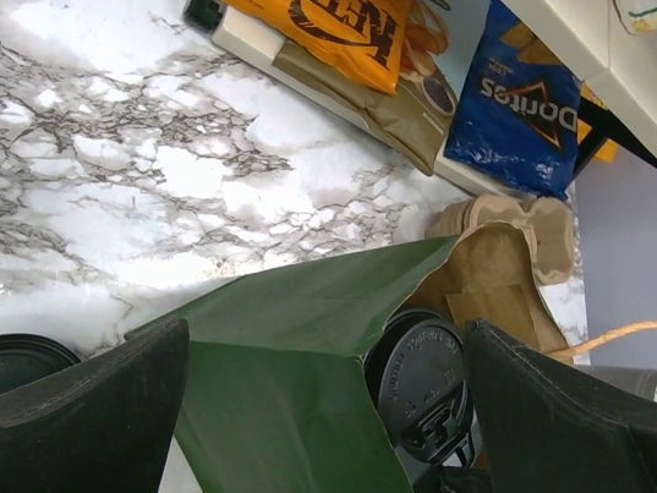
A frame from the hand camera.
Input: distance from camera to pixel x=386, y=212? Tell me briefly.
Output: Maybe 21 inches.
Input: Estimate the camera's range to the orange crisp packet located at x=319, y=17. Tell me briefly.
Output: About 16 inches from the camera.
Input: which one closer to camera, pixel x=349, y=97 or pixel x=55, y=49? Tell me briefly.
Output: Pixel x=55, y=49 is in front.
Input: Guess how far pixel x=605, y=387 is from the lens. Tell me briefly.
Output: It's about 3 inches away.
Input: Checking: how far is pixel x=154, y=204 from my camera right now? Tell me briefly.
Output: Pixel x=154, y=204 sits about 15 inches away.
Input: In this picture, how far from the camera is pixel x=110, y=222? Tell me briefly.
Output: About 14 inches.
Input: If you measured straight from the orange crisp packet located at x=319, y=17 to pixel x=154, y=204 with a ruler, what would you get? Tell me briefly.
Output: Around 8 inches, point to point.
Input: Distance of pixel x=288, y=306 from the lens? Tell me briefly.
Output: The depth is 9 inches.
